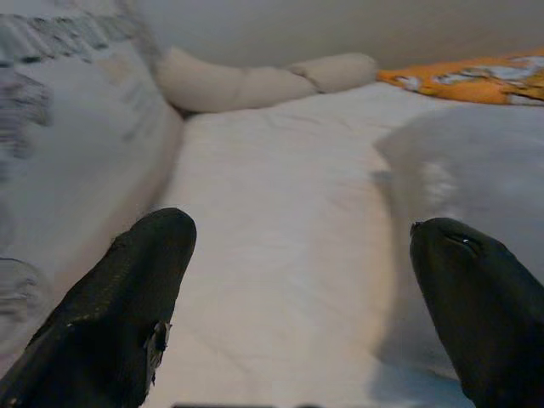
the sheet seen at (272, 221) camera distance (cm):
51.1
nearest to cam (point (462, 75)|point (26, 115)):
point (26, 115)
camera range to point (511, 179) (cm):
27.6
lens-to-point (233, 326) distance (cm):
34.8
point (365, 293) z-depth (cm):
36.6
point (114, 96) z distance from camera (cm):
55.2
